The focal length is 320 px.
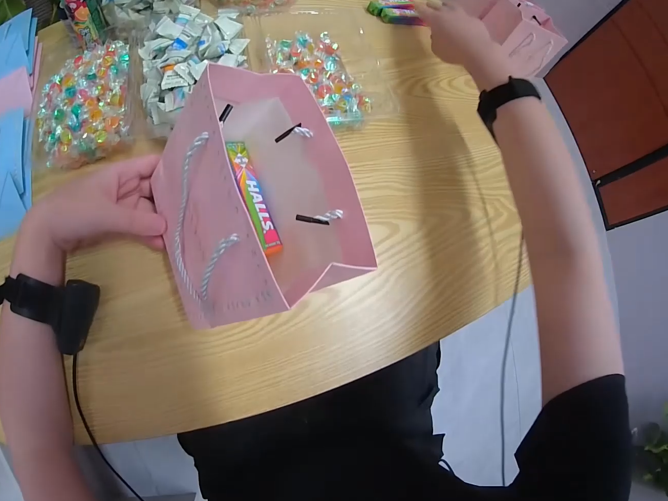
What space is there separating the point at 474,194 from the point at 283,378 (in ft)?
1.022

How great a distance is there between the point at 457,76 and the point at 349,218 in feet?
1.222

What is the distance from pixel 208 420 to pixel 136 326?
11.3cm

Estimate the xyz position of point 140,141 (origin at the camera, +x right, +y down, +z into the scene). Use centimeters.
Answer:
(-19.3, -11.0, 26.1)

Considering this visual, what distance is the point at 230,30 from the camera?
0.257 metres

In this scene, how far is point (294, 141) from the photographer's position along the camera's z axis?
0.694ft

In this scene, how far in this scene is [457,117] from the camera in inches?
15.25

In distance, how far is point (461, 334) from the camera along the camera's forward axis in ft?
1.627

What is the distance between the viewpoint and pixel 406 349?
316mm

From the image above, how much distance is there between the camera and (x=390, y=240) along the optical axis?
0.329m

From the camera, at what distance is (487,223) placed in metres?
0.369

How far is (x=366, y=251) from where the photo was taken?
184 millimetres

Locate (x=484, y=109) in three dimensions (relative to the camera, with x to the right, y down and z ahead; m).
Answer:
(0.164, -0.144, 0.283)

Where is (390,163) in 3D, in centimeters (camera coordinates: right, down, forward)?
(6.4, -9.6, 33.8)

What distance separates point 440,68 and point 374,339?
1.295 feet

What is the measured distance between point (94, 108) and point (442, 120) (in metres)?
0.411

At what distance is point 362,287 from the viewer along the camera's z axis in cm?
31.1

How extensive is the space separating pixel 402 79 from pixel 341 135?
0.143 m
